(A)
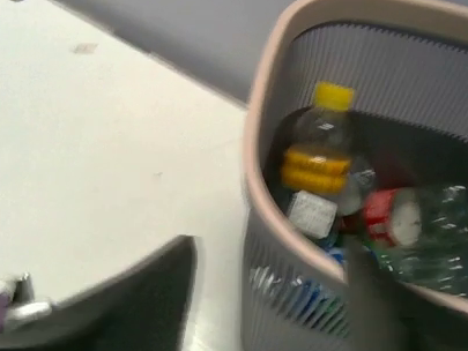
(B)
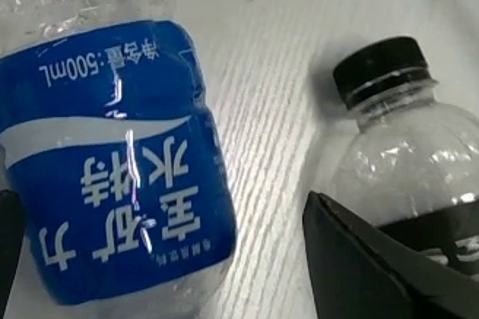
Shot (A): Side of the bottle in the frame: right.
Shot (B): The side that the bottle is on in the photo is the left.
